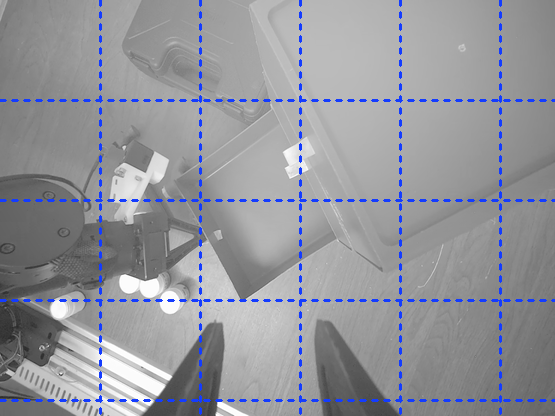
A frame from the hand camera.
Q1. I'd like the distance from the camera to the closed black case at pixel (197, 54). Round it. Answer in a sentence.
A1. The scene depth at the closed black case at pixel (197, 54) is 32 centimeters.

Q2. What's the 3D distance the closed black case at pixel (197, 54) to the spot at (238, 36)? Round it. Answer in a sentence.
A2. The closed black case at pixel (197, 54) and the spot at (238, 36) are 6 centimeters apart.

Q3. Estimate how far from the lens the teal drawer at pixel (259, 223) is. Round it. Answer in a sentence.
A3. The depth of the teal drawer at pixel (259, 223) is 37 centimeters.

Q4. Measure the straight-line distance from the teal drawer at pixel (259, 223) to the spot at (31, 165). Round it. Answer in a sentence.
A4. The straight-line distance between the teal drawer at pixel (259, 223) and the spot at (31, 165) is 43 centimeters.

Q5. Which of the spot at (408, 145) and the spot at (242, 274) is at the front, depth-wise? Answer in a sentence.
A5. Of the two, the spot at (408, 145) and the spot at (242, 274), the one nearest the camera is the spot at (408, 145).

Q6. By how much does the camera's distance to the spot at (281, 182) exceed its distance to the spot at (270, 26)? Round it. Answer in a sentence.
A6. From the camera, the spot at (281, 182) is more distant than the spot at (270, 26) by 22 centimeters.

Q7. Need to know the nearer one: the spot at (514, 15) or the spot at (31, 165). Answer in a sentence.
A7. Weighing the spot at (514, 15) against the spot at (31, 165) for camera distance, the nearer is the spot at (514, 15).

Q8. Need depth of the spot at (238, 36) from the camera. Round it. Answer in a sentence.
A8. In camera coordinates, the spot at (238, 36) has a depth of 31 centimeters.

